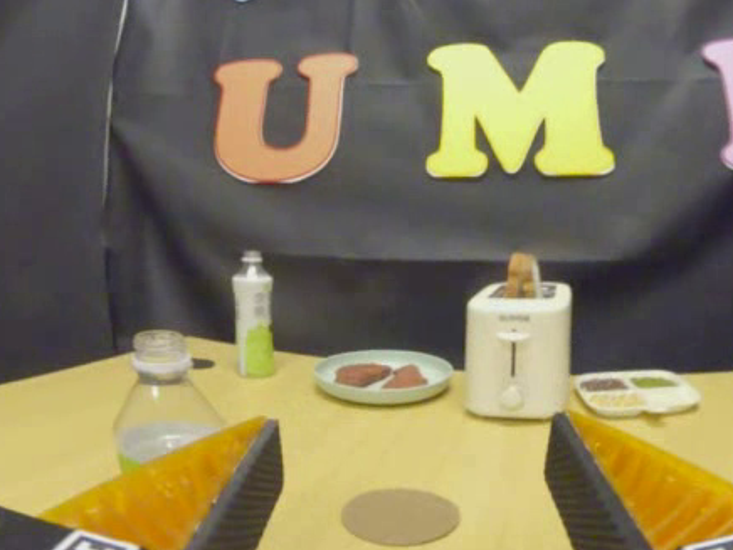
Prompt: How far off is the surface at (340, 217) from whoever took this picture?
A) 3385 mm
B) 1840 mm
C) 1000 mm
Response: C

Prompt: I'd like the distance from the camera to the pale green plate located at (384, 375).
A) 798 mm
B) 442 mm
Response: A

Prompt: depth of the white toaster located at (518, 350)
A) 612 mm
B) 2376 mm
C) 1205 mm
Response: A

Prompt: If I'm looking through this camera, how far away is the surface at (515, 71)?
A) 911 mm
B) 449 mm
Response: A

